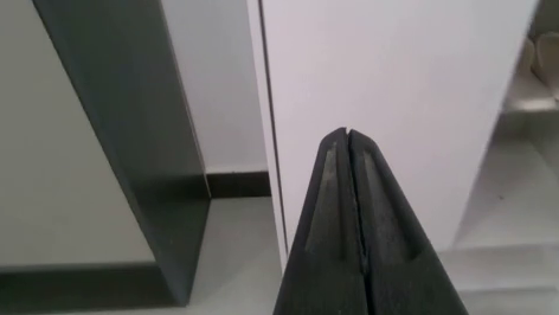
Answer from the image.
camera depth of the spot at pixel (17,314) - 67 centimeters
the spot at pixel (211,53) depth - 65 centimeters
farther from camera (the spot at pixel (439,233) vs the spot at pixel (288,66)) - the spot at pixel (439,233)
the spot at pixel (331,120) depth estimate - 40 centimeters
